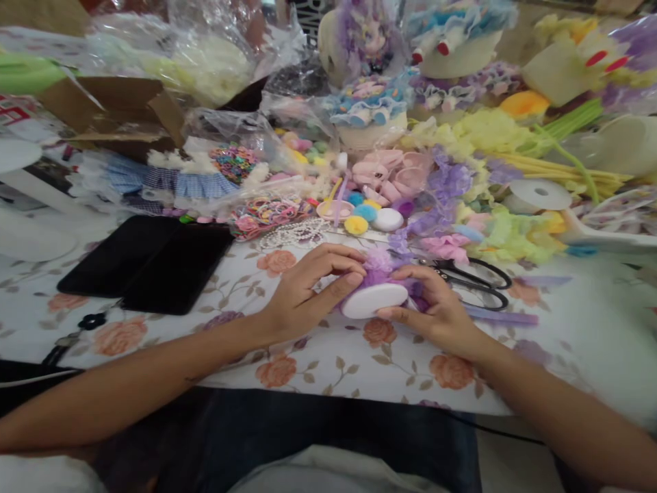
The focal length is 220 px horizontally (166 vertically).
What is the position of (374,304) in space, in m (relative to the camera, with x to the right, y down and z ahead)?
(0.044, 0.074, 0.201)

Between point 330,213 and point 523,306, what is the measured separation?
332mm

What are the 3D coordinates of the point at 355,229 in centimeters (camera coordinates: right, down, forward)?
(4.1, -3.3, 31.7)

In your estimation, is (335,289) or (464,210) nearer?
(335,289)

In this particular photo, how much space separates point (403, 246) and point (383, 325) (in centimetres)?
13.5

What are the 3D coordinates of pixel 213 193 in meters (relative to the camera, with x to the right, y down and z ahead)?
(-0.148, -0.091, 0.303)

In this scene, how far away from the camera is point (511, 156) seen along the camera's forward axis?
0.34 m

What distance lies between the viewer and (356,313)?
20.3 centimetres

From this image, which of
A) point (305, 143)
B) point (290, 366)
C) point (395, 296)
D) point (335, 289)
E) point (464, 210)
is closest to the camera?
point (335, 289)

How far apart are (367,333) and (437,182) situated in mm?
280

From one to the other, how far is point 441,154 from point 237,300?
0.38m

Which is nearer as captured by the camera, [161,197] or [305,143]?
[161,197]

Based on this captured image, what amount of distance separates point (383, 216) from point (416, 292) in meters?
0.17

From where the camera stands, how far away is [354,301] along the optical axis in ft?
0.63

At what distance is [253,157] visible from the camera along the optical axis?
348 mm

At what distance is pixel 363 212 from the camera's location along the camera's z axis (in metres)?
0.33

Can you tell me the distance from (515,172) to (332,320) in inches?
14.14

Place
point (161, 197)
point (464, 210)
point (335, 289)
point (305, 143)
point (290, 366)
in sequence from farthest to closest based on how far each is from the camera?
point (305, 143) → point (161, 197) → point (464, 210) → point (290, 366) → point (335, 289)

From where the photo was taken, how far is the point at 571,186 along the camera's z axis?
0.29 m

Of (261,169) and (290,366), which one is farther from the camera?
(261,169)

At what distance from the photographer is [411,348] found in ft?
0.76

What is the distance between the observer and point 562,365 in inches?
8.81

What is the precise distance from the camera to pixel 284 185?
320 millimetres
